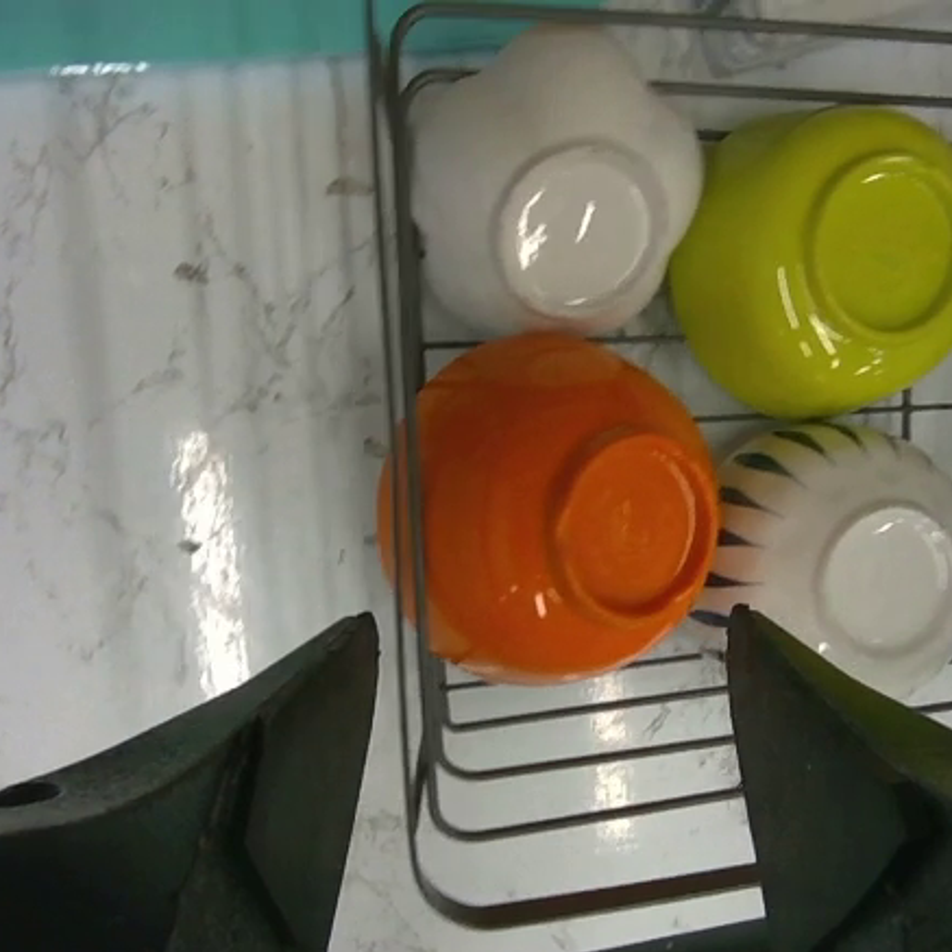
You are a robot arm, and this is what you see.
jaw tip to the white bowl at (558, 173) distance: 5.9 in
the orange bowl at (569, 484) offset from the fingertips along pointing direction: 2.9 in
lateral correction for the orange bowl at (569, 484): 0.2 in to the right
